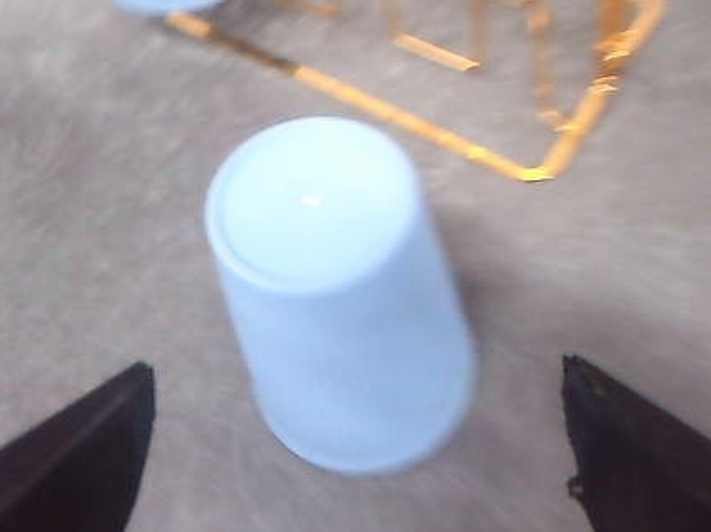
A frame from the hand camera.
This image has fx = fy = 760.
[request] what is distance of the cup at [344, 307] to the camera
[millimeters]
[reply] 192 millimeters
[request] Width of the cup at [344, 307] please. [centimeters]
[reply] 6.4 centimeters
